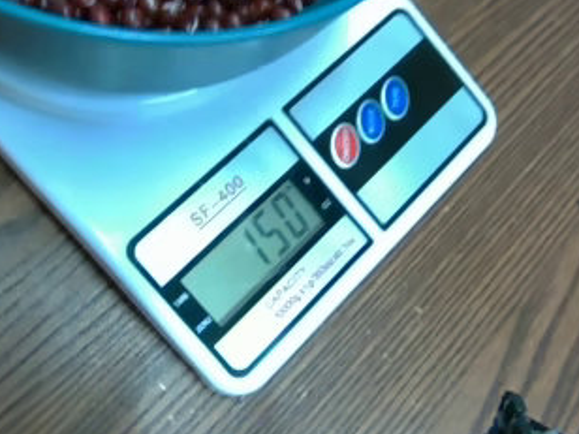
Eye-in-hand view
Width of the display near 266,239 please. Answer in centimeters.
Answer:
roughly 2.0 centimeters
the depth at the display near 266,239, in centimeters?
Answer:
roughly 20.3 centimeters
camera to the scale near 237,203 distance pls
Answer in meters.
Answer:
roughly 0.200 meters
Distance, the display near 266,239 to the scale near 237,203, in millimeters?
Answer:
roughly 15 millimeters
